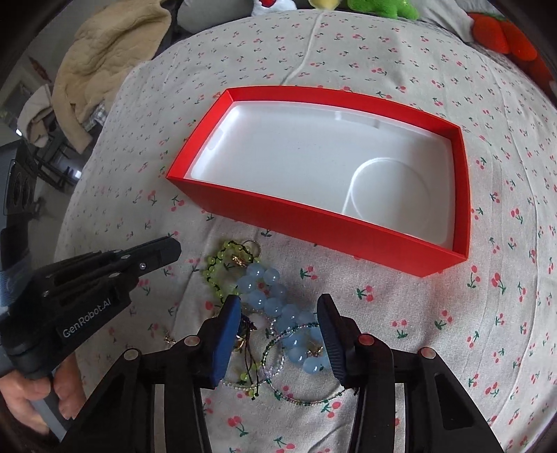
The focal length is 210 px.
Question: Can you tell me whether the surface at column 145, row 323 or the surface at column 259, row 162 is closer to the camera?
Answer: the surface at column 259, row 162

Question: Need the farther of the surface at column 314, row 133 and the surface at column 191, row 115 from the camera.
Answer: the surface at column 191, row 115

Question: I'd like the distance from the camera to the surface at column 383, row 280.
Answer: around 5.0 in

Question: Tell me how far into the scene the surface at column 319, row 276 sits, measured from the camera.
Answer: around 5.4 in

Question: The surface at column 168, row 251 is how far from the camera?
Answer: around 5.7 in

